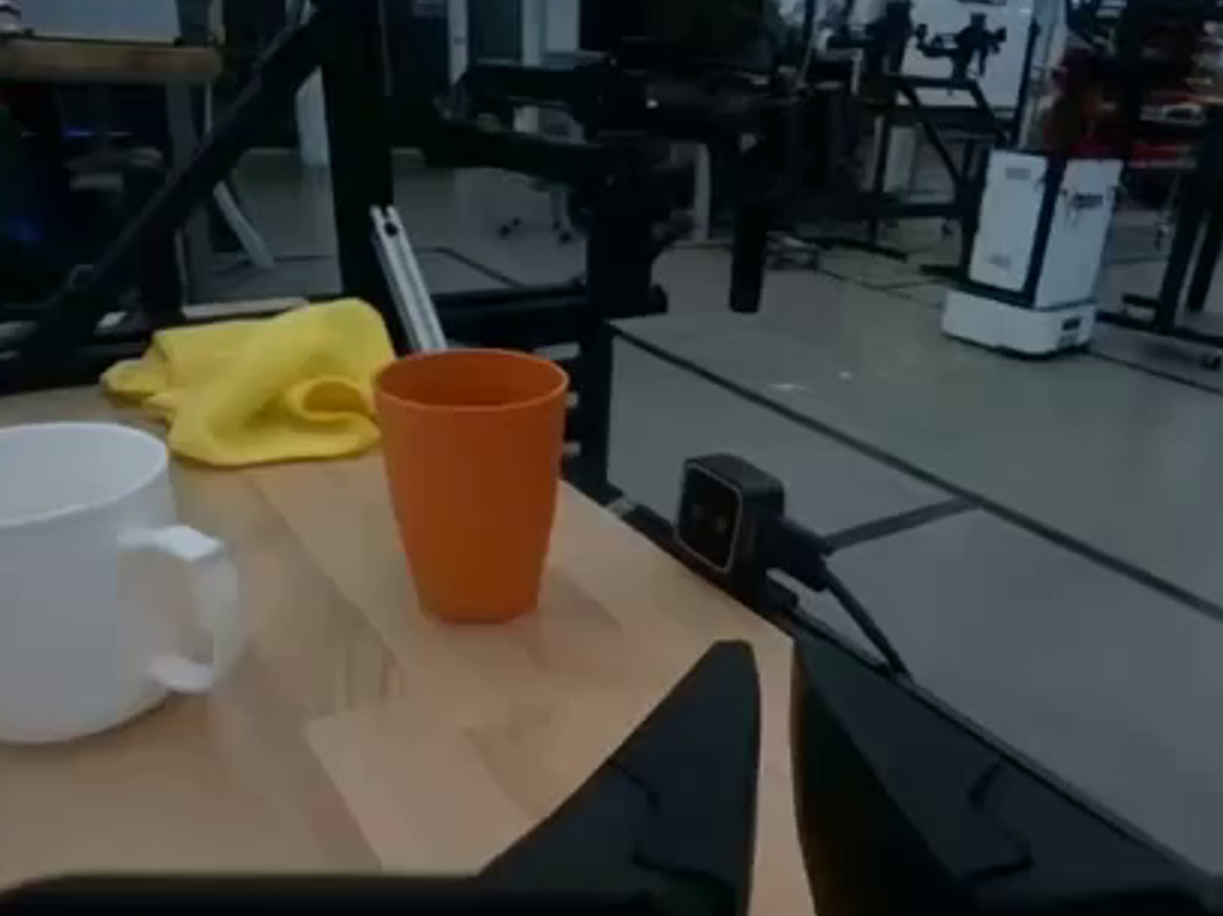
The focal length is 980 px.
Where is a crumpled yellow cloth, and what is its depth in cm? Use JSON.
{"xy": [259, 373], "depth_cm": 60.1}
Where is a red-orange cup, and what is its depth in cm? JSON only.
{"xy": [470, 473], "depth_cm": 38.6}
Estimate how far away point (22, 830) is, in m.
0.305
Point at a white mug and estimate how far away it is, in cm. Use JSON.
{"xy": [19, 581], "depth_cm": 29.9}
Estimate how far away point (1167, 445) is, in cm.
325.0
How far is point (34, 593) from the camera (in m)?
0.303
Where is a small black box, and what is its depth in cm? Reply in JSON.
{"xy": [731, 518], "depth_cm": 45.2}
